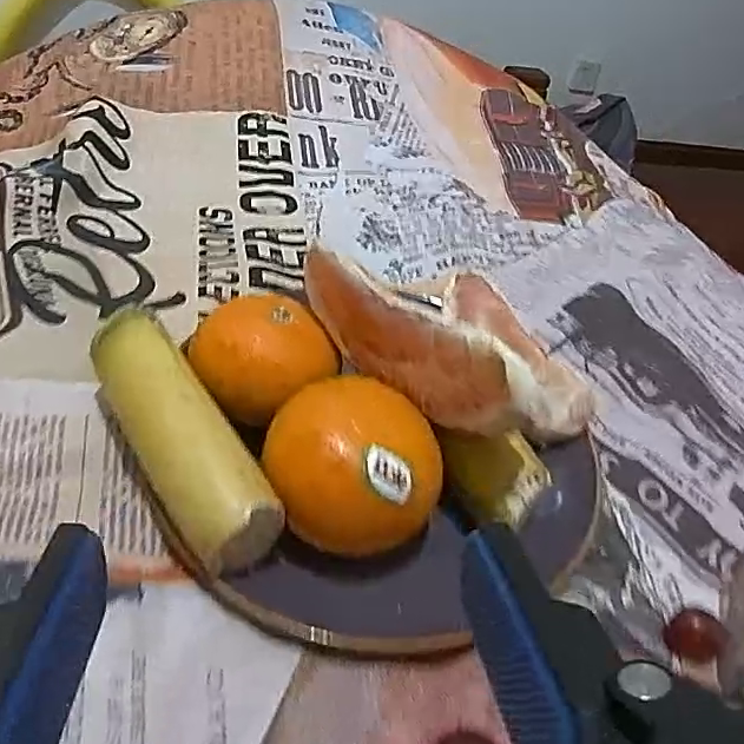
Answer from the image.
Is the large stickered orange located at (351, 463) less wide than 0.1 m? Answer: Yes.
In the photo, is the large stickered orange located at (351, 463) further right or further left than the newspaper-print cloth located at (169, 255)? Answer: right
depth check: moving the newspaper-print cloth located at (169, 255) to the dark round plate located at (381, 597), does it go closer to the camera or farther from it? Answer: closer
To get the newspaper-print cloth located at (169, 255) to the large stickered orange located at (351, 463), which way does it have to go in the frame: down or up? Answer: down
